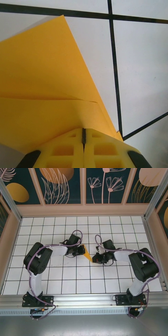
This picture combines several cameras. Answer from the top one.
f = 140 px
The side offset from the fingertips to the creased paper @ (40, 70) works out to 0.025 meters left.
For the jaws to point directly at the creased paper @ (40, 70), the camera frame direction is up.
